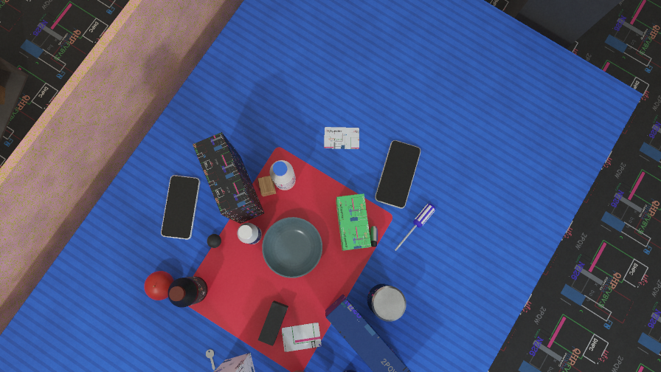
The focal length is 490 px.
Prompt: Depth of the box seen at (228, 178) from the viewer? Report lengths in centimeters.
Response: About 94.9 cm from the camera.

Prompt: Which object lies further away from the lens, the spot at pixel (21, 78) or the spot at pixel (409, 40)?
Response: The spot at pixel (21, 78) is deeper.

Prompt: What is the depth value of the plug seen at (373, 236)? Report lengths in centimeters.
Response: 114.2 cm, roughly.

